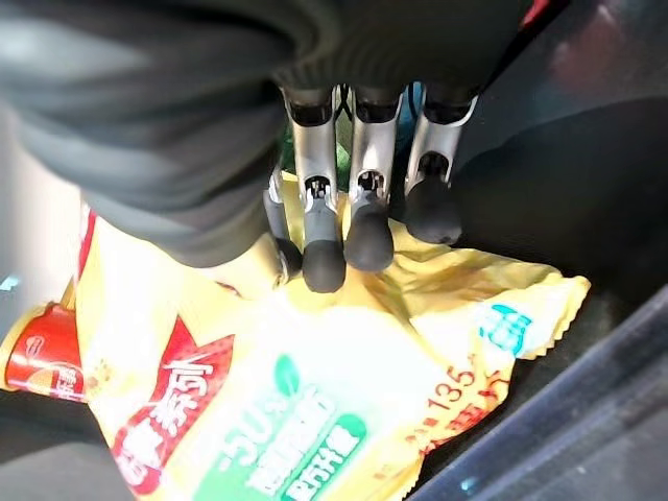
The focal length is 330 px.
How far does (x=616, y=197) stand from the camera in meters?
0.106

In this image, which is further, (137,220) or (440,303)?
(440,303)

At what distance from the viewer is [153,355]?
12.7 cm

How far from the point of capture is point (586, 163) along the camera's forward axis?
113mm

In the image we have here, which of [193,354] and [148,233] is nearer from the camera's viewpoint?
[148,233]

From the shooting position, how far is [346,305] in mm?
116

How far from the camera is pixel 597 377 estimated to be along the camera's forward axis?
103mm

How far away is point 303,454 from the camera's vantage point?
0.116 meters

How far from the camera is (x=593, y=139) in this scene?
0.111 m

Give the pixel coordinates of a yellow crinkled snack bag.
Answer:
(314,407)

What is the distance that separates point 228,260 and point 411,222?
0.203 ft

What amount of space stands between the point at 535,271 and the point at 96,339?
168 mm

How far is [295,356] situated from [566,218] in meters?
0.106

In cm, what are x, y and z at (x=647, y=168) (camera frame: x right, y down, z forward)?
(10.2, -3.0, 10.1)

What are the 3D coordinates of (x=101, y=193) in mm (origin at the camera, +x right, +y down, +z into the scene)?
(-37, -12, 56)

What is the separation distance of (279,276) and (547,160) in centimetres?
10.7

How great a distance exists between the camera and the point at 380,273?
12.3cm
